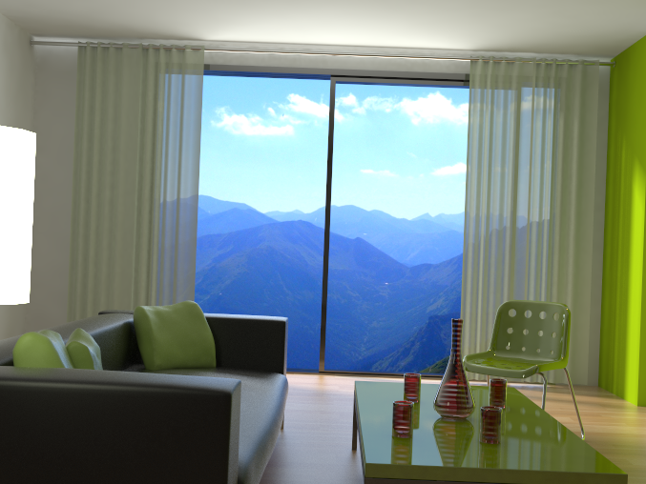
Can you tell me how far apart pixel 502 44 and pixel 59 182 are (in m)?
3.68

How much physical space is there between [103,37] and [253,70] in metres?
1.21

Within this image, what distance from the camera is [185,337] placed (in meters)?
4.30

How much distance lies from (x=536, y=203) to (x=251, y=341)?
10.2ft

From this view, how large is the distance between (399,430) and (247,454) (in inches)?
23.7

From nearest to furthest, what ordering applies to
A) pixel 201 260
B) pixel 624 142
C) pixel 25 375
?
pixel 25 375 → pixel 624 142 → pixel 201 260

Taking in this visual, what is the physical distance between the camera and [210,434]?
7.19ft

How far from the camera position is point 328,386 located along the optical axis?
6.26 meters

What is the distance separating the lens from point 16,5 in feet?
19.5

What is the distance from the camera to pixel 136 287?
22.2ft

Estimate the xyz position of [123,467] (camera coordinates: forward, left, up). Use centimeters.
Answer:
(219, 52, -58)

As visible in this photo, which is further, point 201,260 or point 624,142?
point 201,260

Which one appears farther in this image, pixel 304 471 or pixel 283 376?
pixel 283 376

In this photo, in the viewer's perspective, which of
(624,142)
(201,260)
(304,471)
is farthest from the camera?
(201,260)

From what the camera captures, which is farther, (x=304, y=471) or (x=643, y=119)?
(x=643, y=119)

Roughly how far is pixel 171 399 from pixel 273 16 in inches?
168

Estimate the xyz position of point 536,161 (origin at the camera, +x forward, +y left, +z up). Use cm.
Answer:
(670, -169, 64)

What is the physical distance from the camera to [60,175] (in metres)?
6.89

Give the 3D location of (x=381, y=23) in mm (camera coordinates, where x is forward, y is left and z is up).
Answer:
(6019, -414, 1555)

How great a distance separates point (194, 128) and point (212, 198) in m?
6.13

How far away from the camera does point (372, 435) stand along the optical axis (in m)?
3.00

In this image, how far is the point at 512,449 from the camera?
287cm

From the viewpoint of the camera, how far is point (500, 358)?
4890mm
